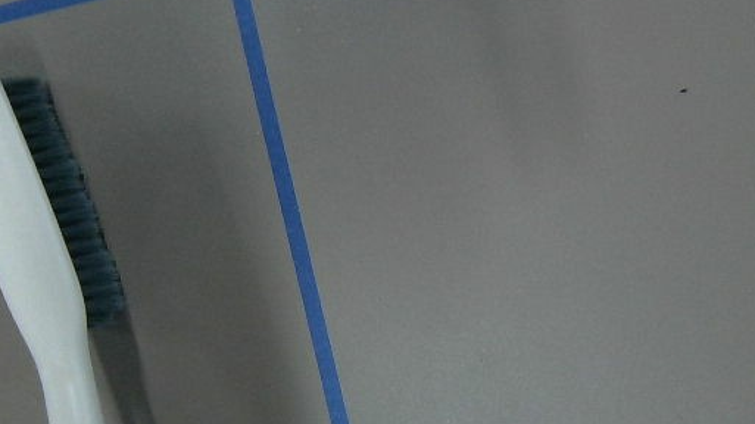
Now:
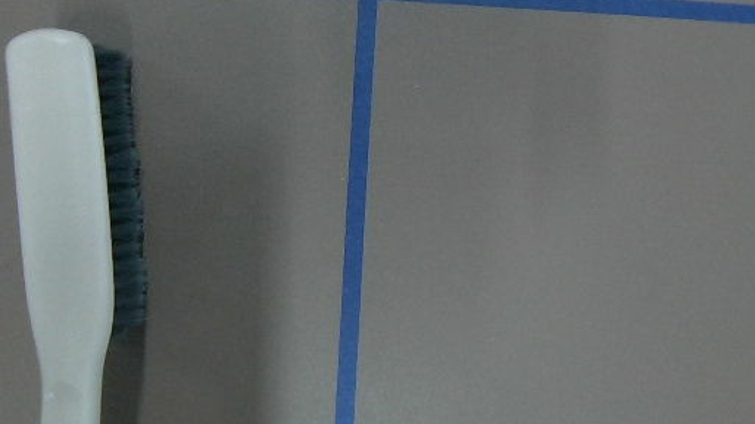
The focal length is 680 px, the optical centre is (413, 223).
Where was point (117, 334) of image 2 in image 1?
[103, 319]
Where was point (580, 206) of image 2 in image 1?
[477, 97]
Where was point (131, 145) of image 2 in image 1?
[69, 155]
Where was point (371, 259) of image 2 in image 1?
[303, 197]
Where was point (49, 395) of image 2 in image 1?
[46, 378]
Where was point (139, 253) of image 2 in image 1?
[103, 248]
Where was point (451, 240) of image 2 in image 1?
[368, 161]
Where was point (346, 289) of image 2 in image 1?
[288, 229]
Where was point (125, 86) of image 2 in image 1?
[48, 106]
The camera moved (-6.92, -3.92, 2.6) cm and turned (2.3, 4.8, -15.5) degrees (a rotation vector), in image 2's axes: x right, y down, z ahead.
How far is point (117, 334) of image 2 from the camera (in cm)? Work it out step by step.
Match in image 1: (103, 319)
Lens distortion: small
Without the rotation = (103, 319) rotated by (-2.3, -4.8, 15.5) degrees = (11, 253)
Shift in x = 11 − 117 = -106 px
Pixels from centre = 11 − 413 = -402 px
Depth = (focal length × move right − pixels from centre × move ahead) ÷ shift = (680 × (-6.92) − (-402) × 2.6) ÷ (-106) = (-4705.6 − (-1045.2)) ÷ (-106) = -3660.4 ÷ (-106) = 34.5 cm
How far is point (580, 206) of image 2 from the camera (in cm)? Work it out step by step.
Match in image 1: (477, 97)
Lens distortion: small
Without the rotation = (477, 97) rotated by (-2.3, -4.8, 15.5) degrees = (448, 139)
Shift in x = 448 − 580 = -132 px
Pixels from centre = 448 − 413 = 35 px
Depth = (focal length × move right − pixels from centre × move ahead) ÷ shift = (680 × (-6.92) − 35 × 2.6) ÷ (-132) = (-4705.6 − 91) ÷ (-132) = -4796.6 ÷ (-132) = 36.3 cm
